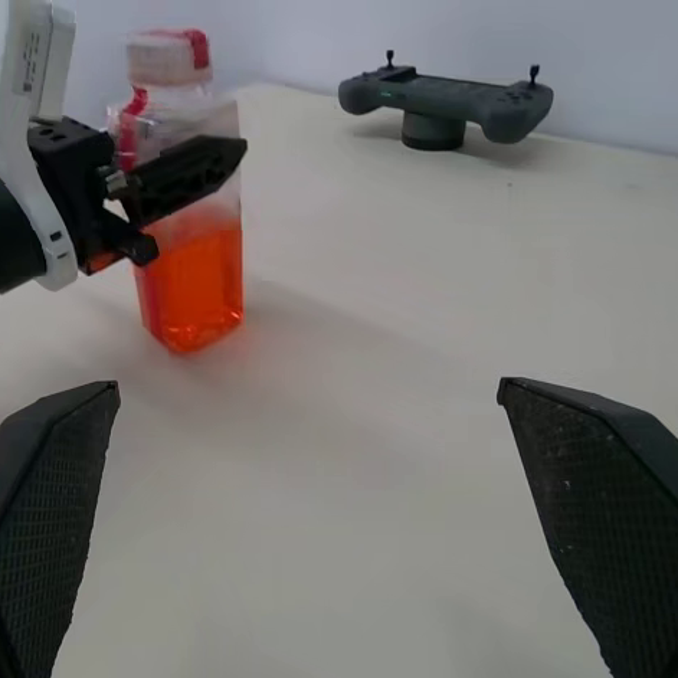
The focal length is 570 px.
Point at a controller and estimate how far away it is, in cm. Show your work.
Location: (438, 104)
Edge pixels: (338, 93), (546, 114)
Apparent span = √((546 − 338)² + (114 − 93)²) = 209 px
Physical span ≈ 21.5 cm
Distance from the camera = focal length × physical span ÷ apparent span = 570 × 21.5 ÷ 209 = 58.6 cm
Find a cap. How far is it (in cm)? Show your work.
Location: (166, 58)
Edge pixels: (128, 59), (209, 56)
Apparent span = √((209 − 128)² + (59 − 56)²) = 81 px
Physical span ≈ 3.7 cm
Distance from the camera = focal length × physical span ÷ apparent span = 570 × 3.7 ÷ 81 = 26.0 cm
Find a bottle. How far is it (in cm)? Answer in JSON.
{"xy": [192, 288], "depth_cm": 32.0}
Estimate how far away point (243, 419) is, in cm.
28.6
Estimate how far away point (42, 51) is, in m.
0.209
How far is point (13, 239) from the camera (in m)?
0.234
